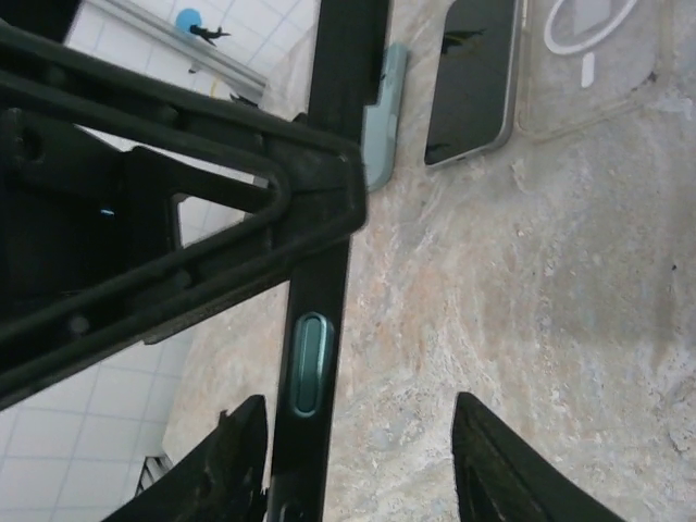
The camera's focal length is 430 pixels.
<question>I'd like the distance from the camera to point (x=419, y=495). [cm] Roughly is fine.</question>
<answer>about 23 cm</answer>
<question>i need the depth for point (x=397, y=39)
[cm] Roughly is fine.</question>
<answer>about 42 cm</answer>
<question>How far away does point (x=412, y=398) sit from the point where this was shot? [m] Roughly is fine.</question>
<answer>about 0.26 m</answer>
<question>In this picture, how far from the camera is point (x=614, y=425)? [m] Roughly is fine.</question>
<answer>about 0.17 m</answer>
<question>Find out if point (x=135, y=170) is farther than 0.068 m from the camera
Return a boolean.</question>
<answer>true</answer>
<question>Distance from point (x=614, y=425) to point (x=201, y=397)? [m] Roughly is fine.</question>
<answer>about 0.54 m</answer>
